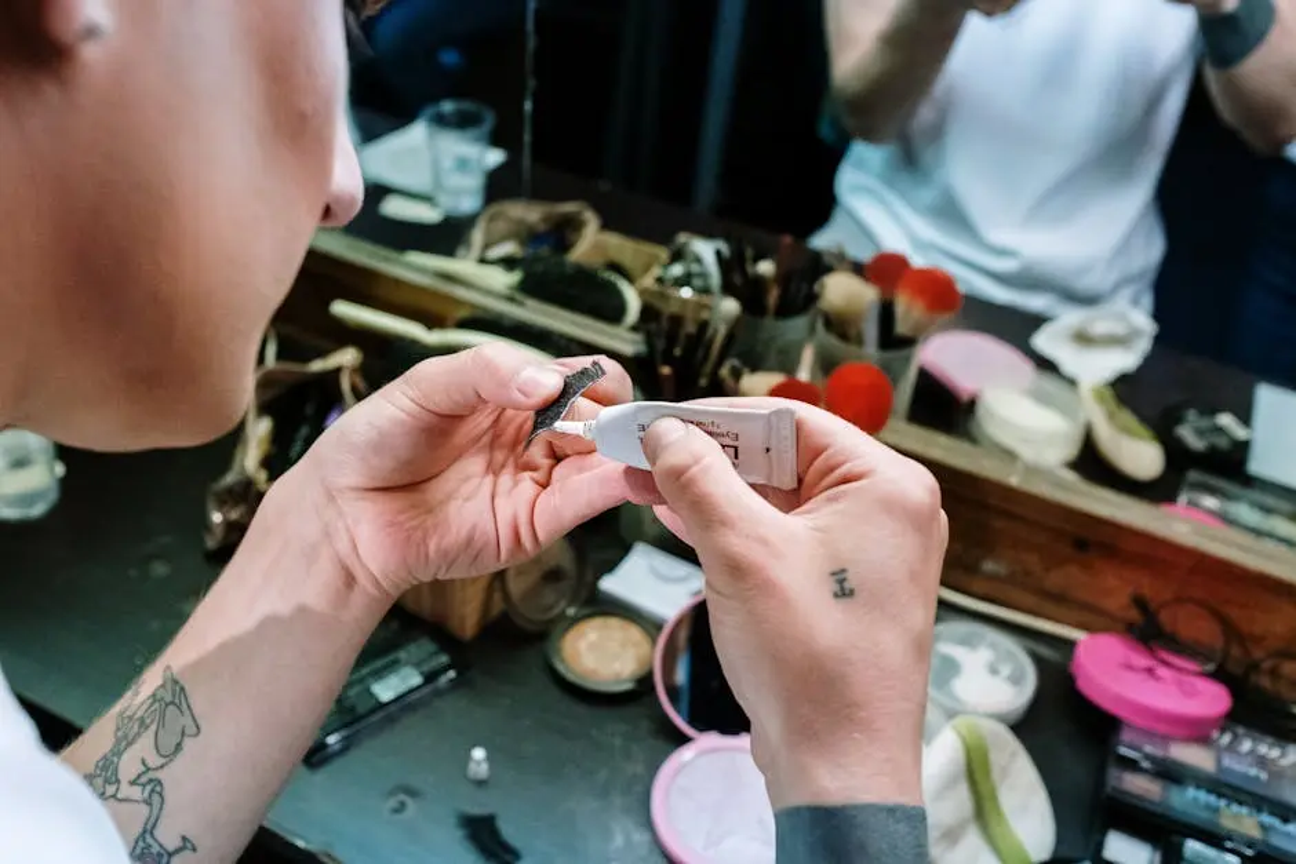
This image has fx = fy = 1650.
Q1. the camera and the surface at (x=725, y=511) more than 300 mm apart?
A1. Yes

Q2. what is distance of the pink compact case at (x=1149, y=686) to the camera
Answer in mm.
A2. 748

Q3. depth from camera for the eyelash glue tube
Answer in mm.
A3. 613

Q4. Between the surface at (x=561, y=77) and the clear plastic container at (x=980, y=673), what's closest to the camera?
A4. clear plastic container at (x=980, y=673)

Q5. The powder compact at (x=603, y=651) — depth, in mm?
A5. 779

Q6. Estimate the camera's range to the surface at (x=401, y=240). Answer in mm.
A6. 944

